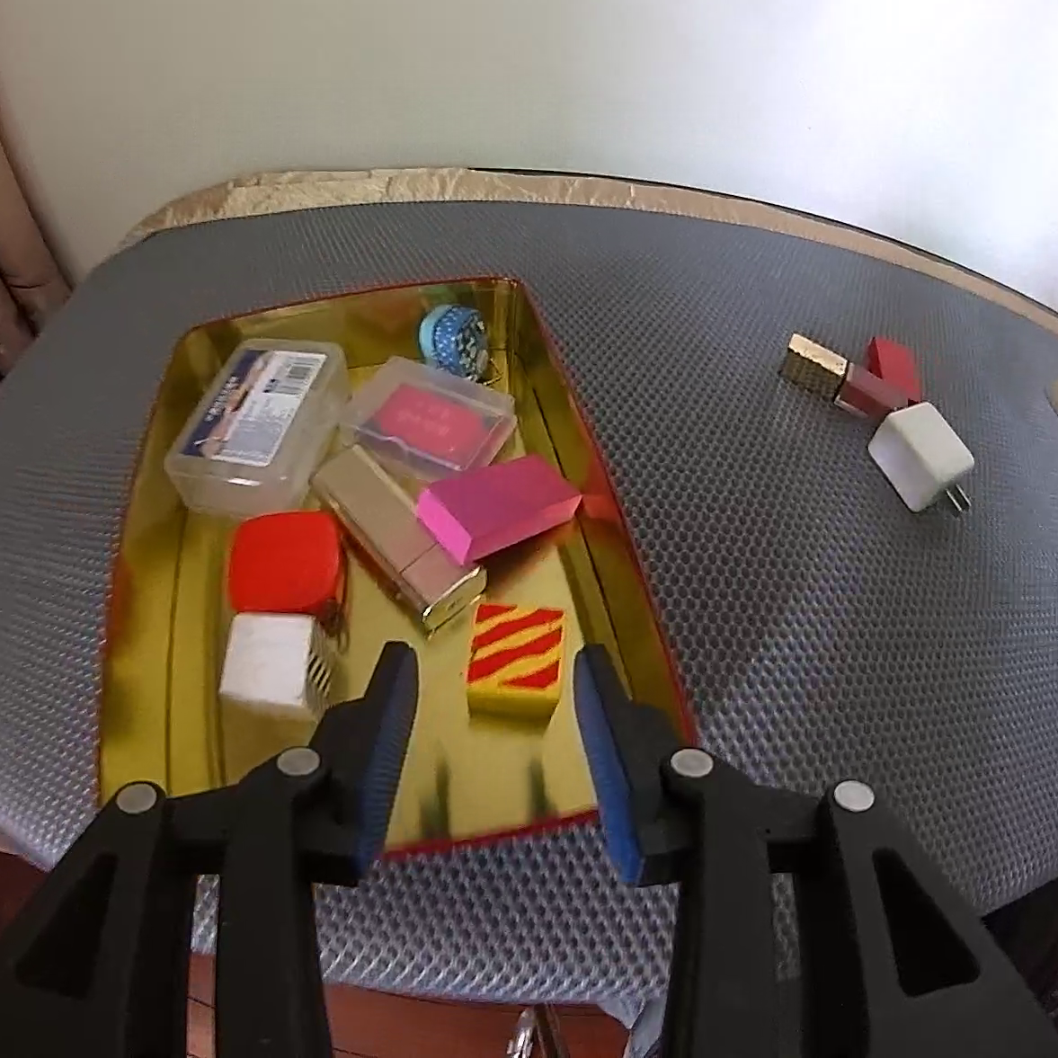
> If a scanner moves across this frame right to left, which of the pink block at (500, 506) or the white charger plug gets scanned earlier?
the white charger plug
> Sweeping the gripper from the image's right edge toward its left edge, which object does it meet first, the pink block at (500, 506) or the white charger plug?
the white charger plug
> Is a rightward sweep from the image centre the one that risks meeting the gold block at (814, 367)?
yes
